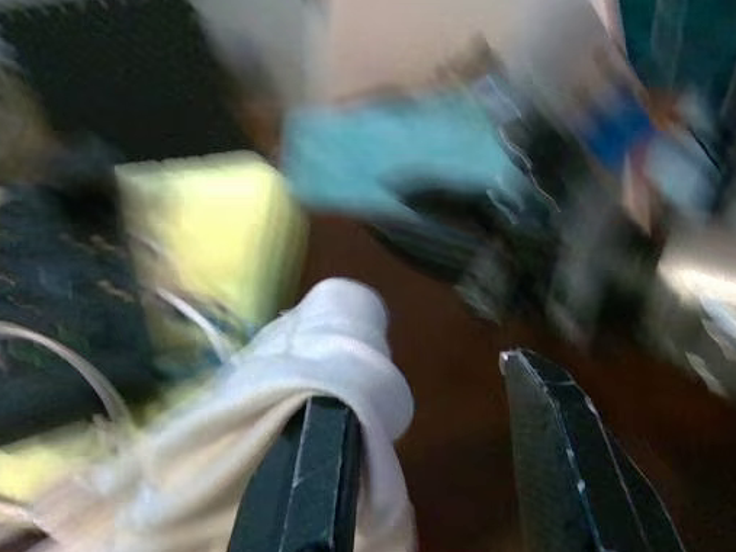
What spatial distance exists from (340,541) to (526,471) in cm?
3.4

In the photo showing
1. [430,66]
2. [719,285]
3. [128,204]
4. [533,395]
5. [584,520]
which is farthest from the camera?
[430,66]

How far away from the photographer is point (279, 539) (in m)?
0.065

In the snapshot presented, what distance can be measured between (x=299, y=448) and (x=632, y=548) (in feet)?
0.136

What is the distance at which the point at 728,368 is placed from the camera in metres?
0.211

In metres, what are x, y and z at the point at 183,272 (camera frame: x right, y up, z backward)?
(-0.124, 0.002, -0.406)

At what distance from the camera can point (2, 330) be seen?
0.339 meters

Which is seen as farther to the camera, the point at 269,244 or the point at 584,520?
the point at 269,244

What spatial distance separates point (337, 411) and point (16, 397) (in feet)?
0.942

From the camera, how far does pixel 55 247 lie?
1.242 feet

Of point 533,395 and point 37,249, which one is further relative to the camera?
point 37,249

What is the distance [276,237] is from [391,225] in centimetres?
15.7

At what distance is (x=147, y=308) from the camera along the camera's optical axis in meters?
0.356

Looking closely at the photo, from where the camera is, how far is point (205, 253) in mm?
413

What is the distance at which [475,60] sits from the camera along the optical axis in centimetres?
60.3

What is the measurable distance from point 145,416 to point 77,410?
0.114 ft

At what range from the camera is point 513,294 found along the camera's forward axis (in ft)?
0.820

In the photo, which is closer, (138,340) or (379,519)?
(379,519)

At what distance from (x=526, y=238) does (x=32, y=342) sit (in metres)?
0.268

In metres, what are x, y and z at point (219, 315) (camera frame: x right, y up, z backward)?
(-0.094, -0.026, -0.380)

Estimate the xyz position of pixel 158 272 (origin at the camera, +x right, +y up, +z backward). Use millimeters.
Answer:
(-141, 2, -408)

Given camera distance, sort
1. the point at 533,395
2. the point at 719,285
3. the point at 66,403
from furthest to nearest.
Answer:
1. the point at 66,403
2. the point at 719,285
3. the point at 533,395

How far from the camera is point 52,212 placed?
39.4cm
